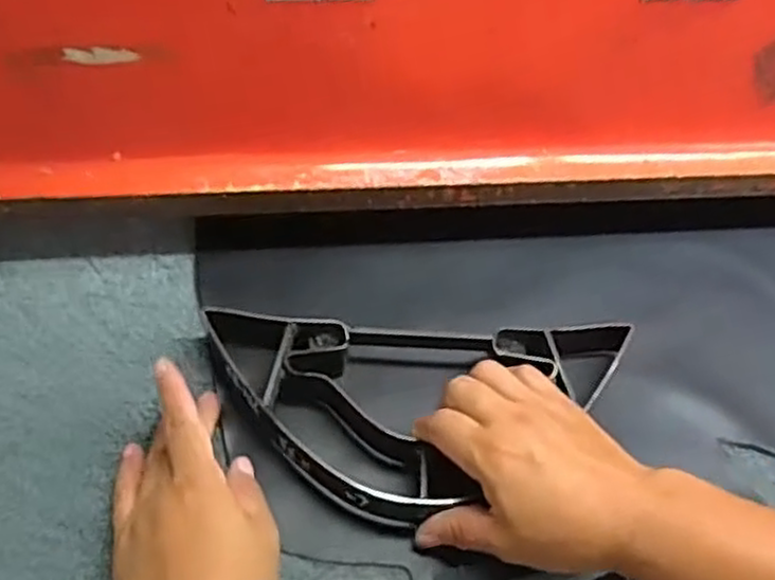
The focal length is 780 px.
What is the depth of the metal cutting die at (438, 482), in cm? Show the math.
Endpoints: (202, 312), (633, 331)
True size ≈ 26.2 cm
Apparent size = sqrt((633 - 202)^2 + (331 - 312)^2) = 431 px
Distance from the camera = focal length * true size / apparent size = 780 * 26.2 / 431 = 47.4 cm
